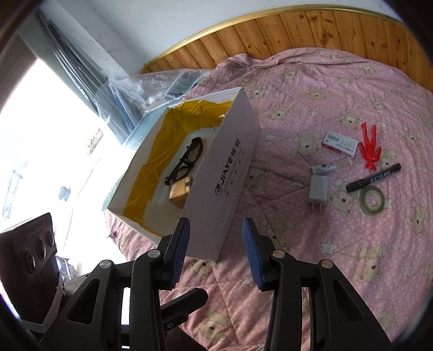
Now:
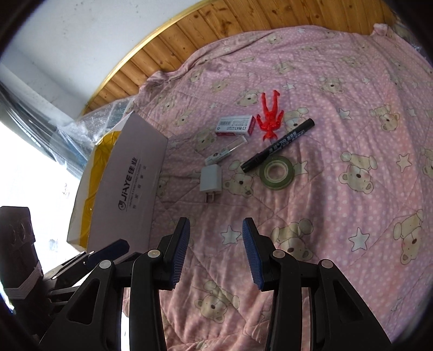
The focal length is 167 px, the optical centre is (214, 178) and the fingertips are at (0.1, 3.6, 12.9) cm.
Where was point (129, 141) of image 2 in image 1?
[236, 120]
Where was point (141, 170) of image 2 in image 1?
[240, 154]
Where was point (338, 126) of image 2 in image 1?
[413, 178]
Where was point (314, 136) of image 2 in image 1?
[398, 179]
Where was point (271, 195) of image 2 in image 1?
[365, 219]
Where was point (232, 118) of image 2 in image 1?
[340, 136]
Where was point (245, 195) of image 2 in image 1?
[346, 213]
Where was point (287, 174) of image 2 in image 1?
[379, 205]
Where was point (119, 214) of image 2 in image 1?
[214, 199]
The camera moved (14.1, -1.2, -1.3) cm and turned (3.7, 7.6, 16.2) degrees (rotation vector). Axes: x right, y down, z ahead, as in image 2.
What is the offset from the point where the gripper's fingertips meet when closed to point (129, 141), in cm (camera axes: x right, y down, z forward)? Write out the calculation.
Same point in image 1: (236, 120)
Lens distortion: too large to triangulate
Depth ≈ 29.2 cm
Right of the camera ≈ -16.6 cm
Down from the camera ≈ -7.3 cm
From the fingertips = (right, down, depth) − fingertips = (-16.6, -7.3, 29.2) − (0.1, 3.6, 12.9) = (-16.7, -10.9, 16.3) cm
Between the fingers? no
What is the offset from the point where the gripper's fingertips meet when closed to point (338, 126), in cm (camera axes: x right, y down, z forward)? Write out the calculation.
Same point in image 1: (413, 178)
Lens distortion: too large to triangulate
Depth ≈ 18.9 cm
Right of the camera ≈ 18.5 cm
Down from the camera ≈ -7.8 cm
From the fingertips = (right, down, depth) − fingertips = (18.5, -7.8, 18.9) − (0.1, 3.6, 12.9) = (18.4, -11.4, 6.0) cm
Between the fingers? no
